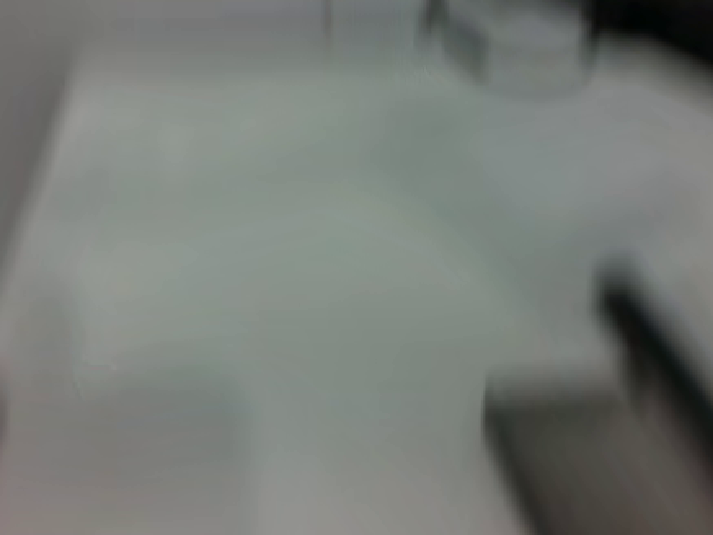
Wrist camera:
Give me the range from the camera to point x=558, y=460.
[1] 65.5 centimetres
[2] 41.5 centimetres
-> [2] 41.5 centimetres
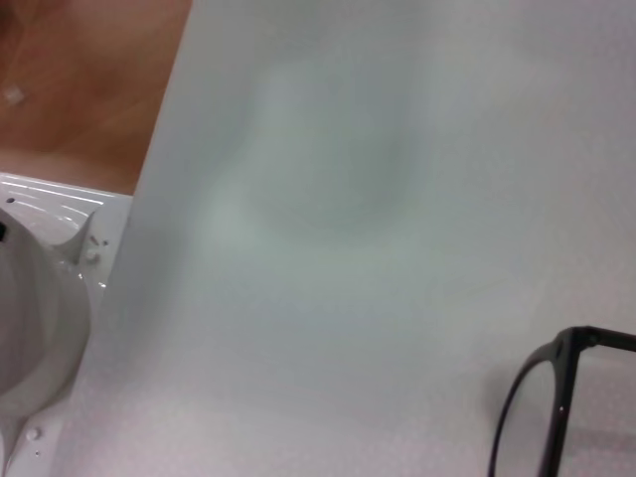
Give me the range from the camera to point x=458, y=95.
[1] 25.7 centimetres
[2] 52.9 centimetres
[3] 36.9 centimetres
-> [1] 25.7 centimetres
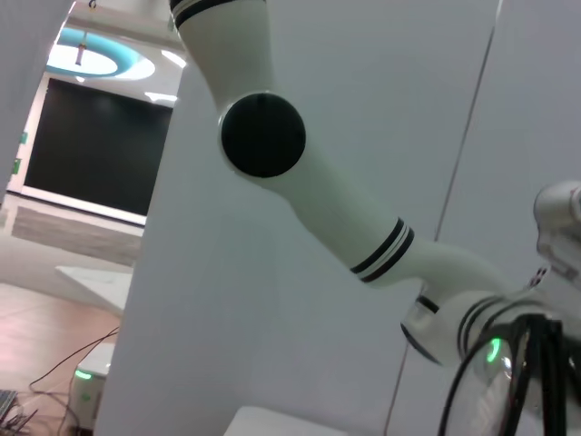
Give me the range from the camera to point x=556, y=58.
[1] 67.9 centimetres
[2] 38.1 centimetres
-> [1] 67.9 centimetres
